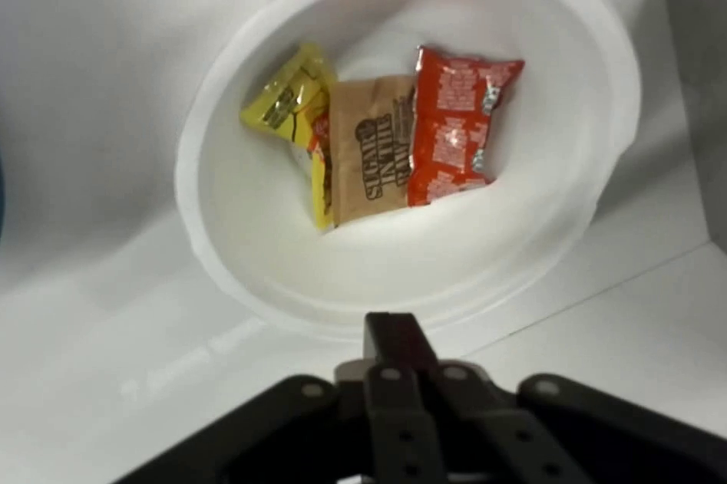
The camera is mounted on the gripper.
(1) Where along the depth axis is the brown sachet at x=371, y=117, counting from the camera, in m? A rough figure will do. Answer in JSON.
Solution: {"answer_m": 0.22}
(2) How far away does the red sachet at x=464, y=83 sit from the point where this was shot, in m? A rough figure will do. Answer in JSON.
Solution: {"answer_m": 0.21}
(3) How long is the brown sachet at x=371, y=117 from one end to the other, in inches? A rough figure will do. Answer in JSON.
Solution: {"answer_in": 2}
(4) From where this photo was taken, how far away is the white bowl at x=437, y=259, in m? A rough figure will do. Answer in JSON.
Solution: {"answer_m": 0.24}
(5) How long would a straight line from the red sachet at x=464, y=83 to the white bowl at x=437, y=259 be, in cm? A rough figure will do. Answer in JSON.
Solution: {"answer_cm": 7}
